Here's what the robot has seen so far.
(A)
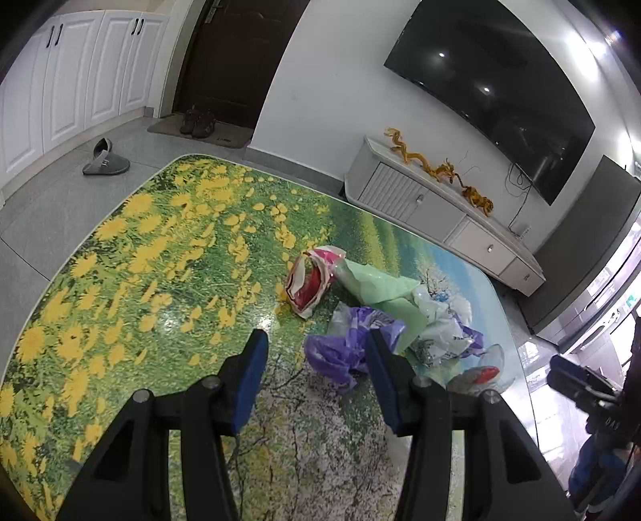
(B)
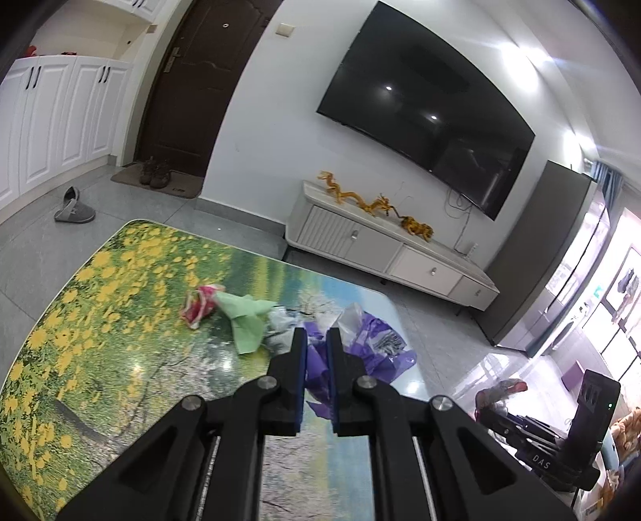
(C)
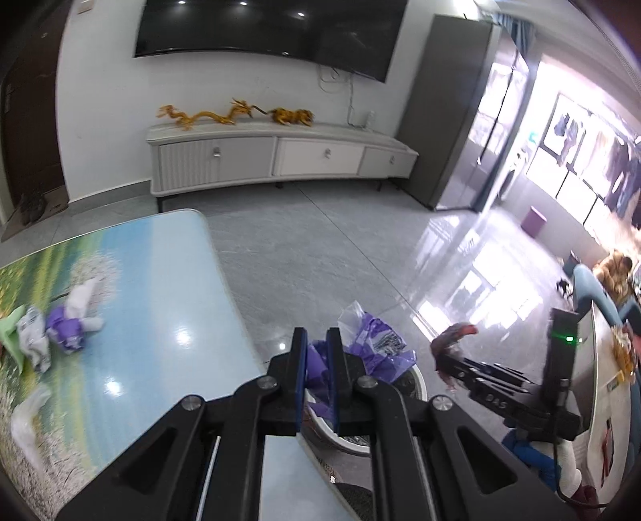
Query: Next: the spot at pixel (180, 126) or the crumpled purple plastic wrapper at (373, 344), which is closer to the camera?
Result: the crumpled purple plastic wrapper at (373, 344)
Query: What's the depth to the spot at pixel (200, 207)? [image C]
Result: 45.2 in
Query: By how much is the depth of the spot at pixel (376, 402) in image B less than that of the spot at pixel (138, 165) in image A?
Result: 34.2 in
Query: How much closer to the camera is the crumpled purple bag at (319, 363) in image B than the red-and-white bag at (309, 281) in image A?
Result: 3.0 in
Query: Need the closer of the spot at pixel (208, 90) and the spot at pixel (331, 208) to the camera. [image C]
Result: the spot at pixel (208, 90)
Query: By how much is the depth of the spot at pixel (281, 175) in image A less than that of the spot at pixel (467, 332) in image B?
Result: 12.7 in
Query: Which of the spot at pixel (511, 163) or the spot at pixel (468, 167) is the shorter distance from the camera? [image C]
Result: the spot at pixel (468, 167)
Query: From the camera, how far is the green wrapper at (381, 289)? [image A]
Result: 7.6 in
